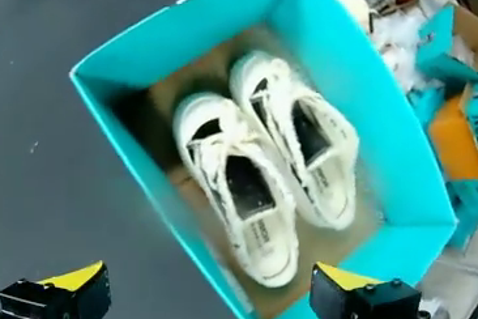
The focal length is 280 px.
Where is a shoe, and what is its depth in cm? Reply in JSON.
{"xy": [225, 153], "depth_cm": 29.5}
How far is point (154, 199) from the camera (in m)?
0.220
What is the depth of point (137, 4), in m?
0.375
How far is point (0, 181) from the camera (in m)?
0.335
